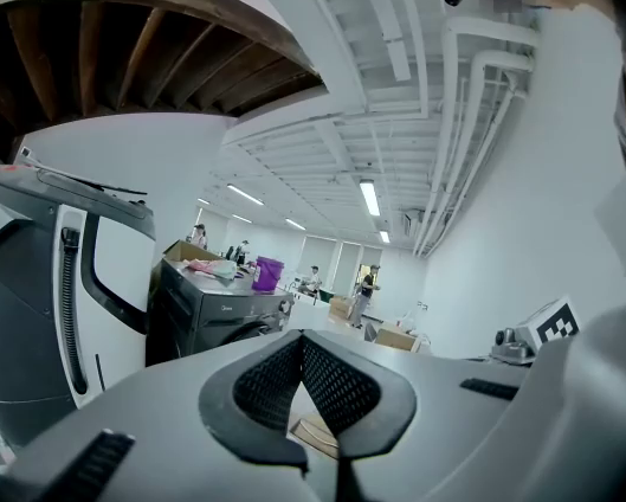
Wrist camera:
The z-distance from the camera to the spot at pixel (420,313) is 12.4 ft.
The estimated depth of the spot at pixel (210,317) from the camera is 1.8 ft.
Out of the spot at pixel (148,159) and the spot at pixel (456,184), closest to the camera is the spot at pixel (148,159).
